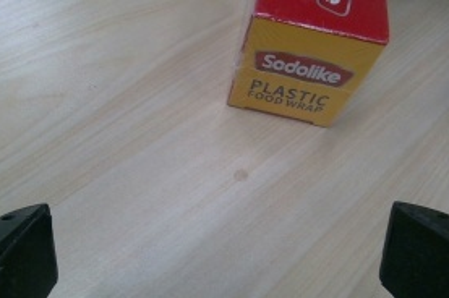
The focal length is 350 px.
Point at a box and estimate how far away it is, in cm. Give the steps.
Pixel: (315, 42)
Opposite edges: (245, 39), (370, 67)
Size in the image = √((370 - 245)² + (67 - 39)²) = 128 px
Actual size ≈ 5.0 cm
Distance from the camera = focal length · actual size / size in the image = 350 · 5.0 / 128 = 13.7 cm
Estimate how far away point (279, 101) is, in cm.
16.2
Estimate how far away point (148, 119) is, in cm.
16.8
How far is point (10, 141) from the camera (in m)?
0.156
